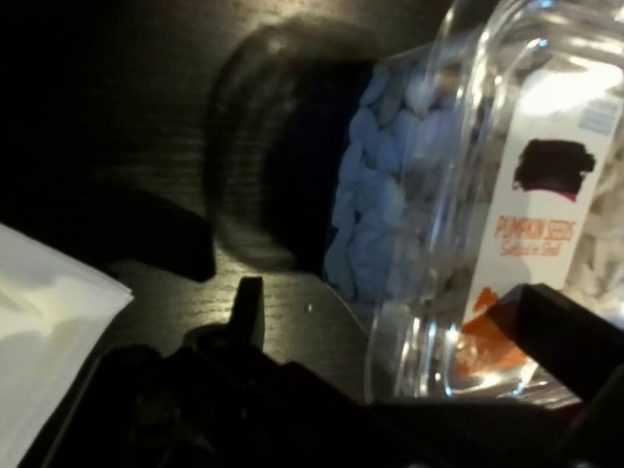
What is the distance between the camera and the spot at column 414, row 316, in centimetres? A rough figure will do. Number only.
13

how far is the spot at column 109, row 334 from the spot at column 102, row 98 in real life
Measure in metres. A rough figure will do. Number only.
0.07

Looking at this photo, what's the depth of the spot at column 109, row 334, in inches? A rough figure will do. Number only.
6

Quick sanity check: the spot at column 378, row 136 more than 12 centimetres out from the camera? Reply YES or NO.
YES

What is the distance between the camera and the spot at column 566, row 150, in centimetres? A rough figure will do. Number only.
14

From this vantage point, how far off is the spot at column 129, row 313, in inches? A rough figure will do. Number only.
6

